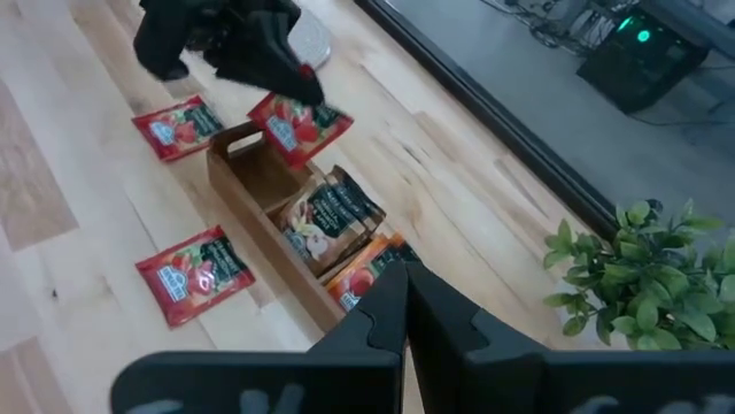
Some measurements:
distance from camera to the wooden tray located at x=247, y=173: 38.2 centimeters
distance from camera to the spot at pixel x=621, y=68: 228.9 centimeters
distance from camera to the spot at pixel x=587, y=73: 243.4 centimeters
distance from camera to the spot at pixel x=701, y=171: 227.7 centimeters
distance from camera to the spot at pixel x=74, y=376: 26.1 centimeters
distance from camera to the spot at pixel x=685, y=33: 202.3 centimeters
